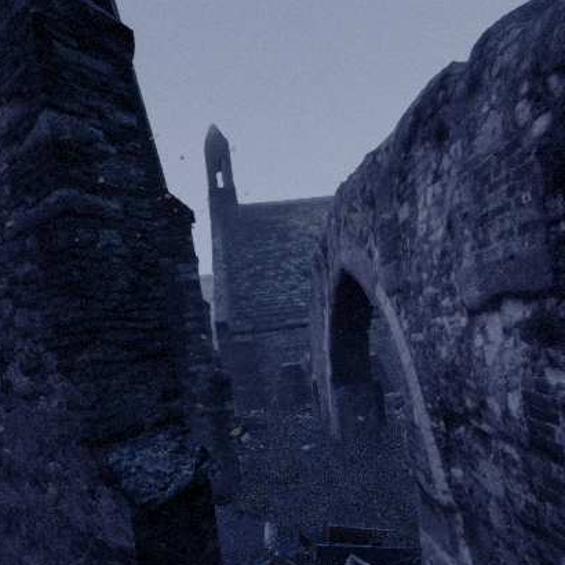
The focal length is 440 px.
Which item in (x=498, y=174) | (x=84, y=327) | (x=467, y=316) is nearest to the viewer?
(x=84, y=327)

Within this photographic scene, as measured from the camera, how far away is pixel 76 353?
2.34 metres

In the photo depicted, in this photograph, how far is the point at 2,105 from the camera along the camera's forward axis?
8.71ft

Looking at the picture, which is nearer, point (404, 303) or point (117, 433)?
point (117, 433)

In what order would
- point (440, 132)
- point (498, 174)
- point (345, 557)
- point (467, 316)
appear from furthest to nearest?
point (345, 557) → point (440, 132) → point (467, 316) → point (498, 174)

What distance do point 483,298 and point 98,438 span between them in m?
2.45

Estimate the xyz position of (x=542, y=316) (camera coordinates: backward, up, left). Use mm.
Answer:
(-2319, -186, -1311)

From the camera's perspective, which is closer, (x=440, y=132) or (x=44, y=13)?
(x=44, y=13)

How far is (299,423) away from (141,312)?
32.6 ft

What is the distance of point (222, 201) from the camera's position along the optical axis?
71.6 feet

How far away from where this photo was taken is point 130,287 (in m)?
2.61

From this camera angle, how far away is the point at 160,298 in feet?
9.17

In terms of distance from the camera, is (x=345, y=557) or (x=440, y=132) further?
(x=345, y=557)

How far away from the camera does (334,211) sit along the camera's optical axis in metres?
7.05

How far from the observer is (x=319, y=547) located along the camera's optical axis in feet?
14.3

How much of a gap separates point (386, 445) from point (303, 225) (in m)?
13.8

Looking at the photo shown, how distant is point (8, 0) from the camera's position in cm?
252

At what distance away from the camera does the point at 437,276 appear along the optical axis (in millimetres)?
3513

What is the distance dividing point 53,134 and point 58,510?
2.14 metres

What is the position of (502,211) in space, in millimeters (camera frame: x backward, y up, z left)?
(-2621, 381, -1227)

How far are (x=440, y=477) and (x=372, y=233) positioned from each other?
2686 millimetres

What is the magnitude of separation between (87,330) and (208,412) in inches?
211

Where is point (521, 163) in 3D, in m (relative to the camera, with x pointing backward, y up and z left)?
(-2.45, 0.60, -1.23)
